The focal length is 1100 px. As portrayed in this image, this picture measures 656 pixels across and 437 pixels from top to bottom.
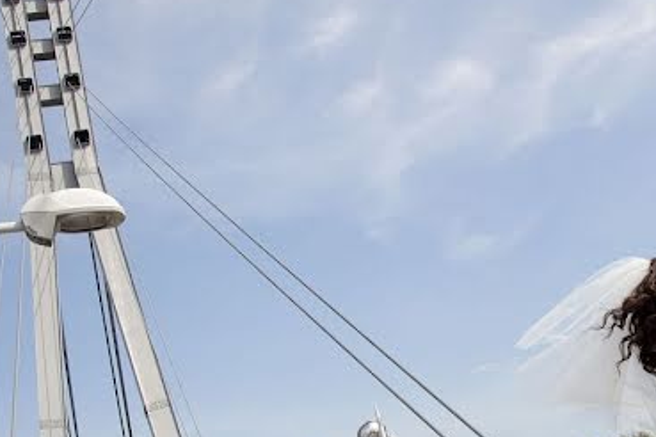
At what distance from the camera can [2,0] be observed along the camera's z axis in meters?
23.7

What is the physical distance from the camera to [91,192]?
9.89m

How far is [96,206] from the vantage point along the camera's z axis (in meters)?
9.66

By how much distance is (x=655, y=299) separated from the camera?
13.3 feet

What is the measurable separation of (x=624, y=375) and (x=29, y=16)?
21626 millimetres

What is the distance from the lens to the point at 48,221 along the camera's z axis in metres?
9.54

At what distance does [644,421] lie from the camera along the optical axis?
14.9 feet

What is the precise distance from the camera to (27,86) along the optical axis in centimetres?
2354

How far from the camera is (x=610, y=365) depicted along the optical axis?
4587 millimetres

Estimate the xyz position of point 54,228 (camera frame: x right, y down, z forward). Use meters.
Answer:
(-2.34, 0.10, 9.68)

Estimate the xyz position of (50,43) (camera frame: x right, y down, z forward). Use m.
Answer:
(-5.78, -3.61, 24.13)

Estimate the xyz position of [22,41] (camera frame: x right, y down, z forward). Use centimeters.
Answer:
(-618, -353, 2342)

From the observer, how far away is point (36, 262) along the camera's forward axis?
21.5 meters
